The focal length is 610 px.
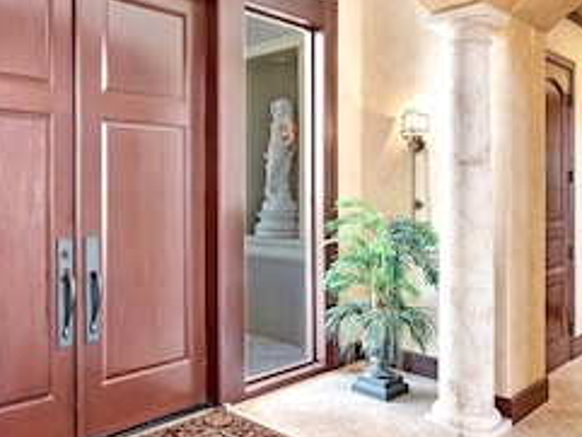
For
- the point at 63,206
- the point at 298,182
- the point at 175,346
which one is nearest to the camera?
the point at 63,206

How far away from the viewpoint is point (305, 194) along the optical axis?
4593 mm

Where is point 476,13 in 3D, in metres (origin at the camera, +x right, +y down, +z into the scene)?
(0.99, -1.13, 3.39)

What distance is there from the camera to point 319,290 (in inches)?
183

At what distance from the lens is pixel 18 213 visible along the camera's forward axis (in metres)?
2.85

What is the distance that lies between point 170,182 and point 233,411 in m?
1.42

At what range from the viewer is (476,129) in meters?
3.54

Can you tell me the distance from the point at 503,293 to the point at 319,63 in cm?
201

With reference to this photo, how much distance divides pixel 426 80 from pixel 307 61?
0.86 m

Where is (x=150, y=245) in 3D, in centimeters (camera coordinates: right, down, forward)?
(-82, 14, 347)

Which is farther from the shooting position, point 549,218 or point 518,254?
point 549,218

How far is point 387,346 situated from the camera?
4275 millimetres

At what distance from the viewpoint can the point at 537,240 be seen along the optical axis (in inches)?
157

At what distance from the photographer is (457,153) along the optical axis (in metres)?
3.57

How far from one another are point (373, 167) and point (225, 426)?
2229mm

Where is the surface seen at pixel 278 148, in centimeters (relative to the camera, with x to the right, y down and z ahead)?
(-13, -57, 484)

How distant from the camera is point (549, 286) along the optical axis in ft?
15.9

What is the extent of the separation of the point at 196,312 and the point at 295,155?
61.1 inches

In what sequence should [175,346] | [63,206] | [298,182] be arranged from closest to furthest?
[63,206], [175,346], [298,182]

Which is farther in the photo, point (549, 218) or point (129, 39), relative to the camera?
point (549, 218)

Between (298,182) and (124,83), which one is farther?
(298,182)

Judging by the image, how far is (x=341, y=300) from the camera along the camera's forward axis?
4.71 m

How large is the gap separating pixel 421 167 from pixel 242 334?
5.84 feet
